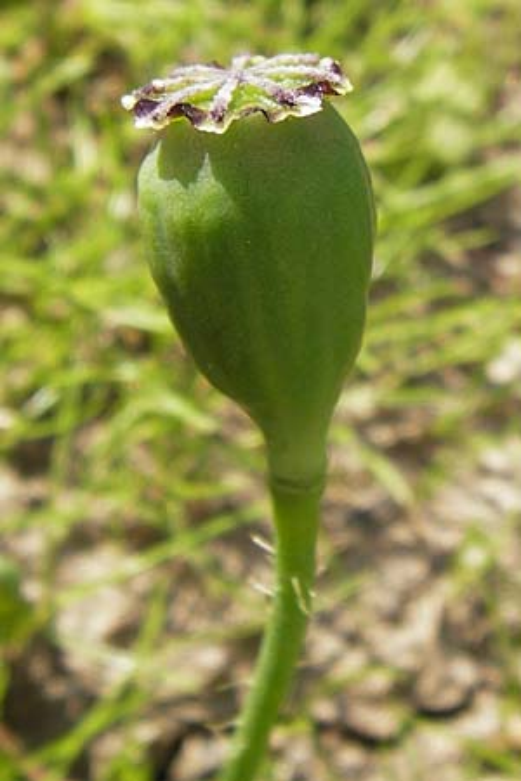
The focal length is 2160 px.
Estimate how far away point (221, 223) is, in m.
0.091
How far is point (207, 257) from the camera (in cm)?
9.2
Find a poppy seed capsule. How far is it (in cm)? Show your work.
Location: (264, 268)
Edge pixels: (240, 118), (306, 483)
Size in the image = √((306 - 240)² + (483 - 118)²) = 371 px
Physical size ≈ 1.6 cm
Distance = focal length · physical size / size in the image = 2160 · 1.6 / 371 = 9.3 cm
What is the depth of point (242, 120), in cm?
9.1
